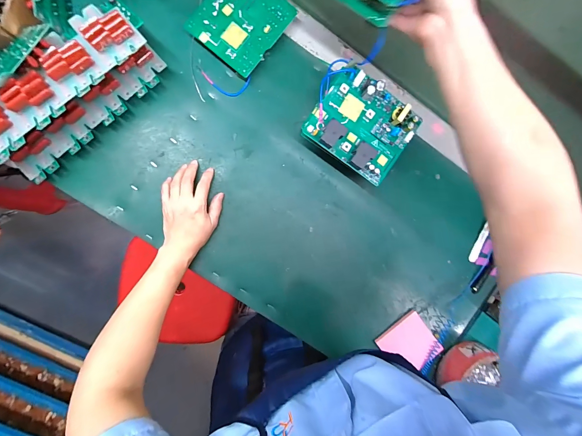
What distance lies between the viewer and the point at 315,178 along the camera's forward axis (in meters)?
0.454

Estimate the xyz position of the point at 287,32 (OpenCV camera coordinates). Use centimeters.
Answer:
(-0.6, -29.8, 44.5)

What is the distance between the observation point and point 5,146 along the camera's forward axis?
1.088 ft

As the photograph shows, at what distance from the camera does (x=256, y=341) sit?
58.8cm

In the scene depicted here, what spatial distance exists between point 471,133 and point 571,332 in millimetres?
187

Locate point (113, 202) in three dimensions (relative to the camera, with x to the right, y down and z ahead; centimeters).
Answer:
(-26.4, -2.3, 41.0)

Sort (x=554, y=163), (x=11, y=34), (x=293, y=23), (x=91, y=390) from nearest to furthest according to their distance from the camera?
(x=554, y=163) < (x=91, y=390) < (x=11, y=34) < (x=293, y=23)

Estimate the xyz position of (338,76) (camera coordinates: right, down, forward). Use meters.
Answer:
(0.063, -0.189, 0.369)

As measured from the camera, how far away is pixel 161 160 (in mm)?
424

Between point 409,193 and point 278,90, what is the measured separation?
27.8 cm

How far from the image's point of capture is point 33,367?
86.6 centimetres

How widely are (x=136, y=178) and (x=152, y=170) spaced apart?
0.083 ft

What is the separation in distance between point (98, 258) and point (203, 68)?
122.8 centimetres

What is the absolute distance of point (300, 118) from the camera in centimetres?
44.5

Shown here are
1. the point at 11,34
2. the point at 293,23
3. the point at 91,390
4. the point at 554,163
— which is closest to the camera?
the point at 554,163

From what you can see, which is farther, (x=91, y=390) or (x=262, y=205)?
(x=262, y=205)

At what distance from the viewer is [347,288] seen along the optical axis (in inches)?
18.29

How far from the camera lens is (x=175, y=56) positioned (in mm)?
421

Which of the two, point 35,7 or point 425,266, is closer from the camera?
point 35,7

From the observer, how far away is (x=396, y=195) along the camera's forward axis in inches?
18.51

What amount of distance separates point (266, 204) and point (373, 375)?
0.276 m

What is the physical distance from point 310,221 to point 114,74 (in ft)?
1.152

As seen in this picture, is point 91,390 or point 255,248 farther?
point 255,248
